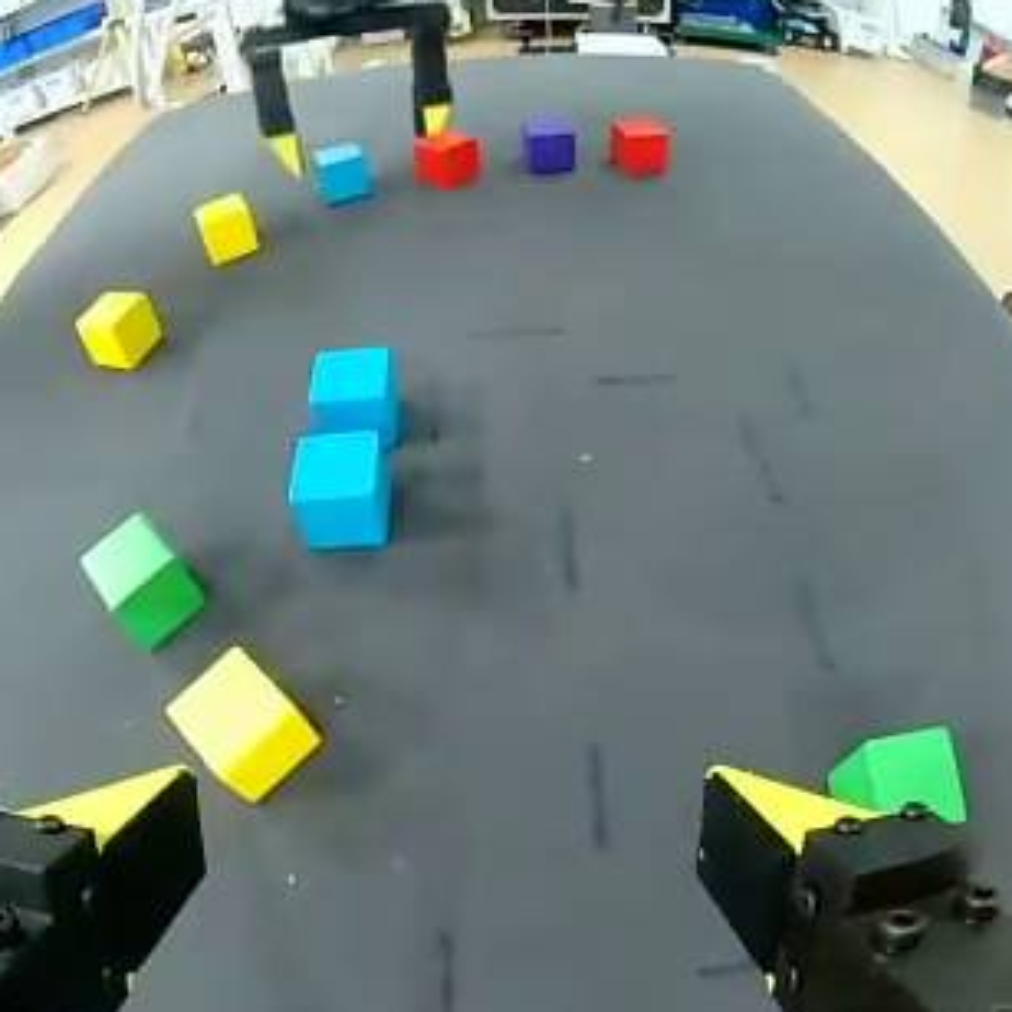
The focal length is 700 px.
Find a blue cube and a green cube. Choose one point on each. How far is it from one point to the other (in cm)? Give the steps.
Blue cube: pixel (340, 494), depth: about 22.9 cm
Green cube: pixel (136, 573), depth: about 21.5 cm
Difference across the image: about 7.4 cm
Depth difference = 22.9 - 21.5 = 1.4 cm
Total distance = sqrt(difference across the image^2 + depth difference^2) = sqrt(7.4^2 + 1.4^2) = 7.5 cm
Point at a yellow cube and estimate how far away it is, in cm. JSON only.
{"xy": [238, 721], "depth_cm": 18.3}
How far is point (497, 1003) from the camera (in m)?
0.159
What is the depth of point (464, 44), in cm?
295.9
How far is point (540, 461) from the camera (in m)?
0.270
